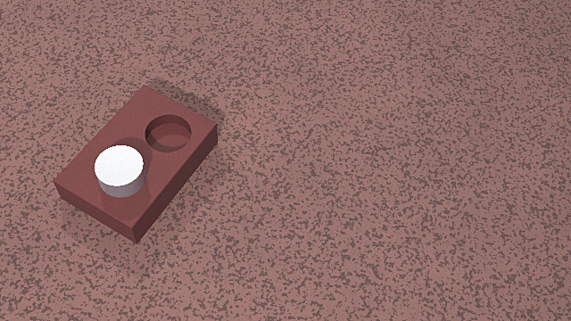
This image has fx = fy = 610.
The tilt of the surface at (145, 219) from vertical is 1 degree.
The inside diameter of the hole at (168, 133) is 2.6 centimetres.
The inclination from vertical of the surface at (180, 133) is 90 degrees.
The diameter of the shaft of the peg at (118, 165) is 2.4 centimetres.
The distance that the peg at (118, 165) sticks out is 1.2 centimetres.
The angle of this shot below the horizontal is 58 degrees.
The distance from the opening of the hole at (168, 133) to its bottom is 0.9 centimetres.
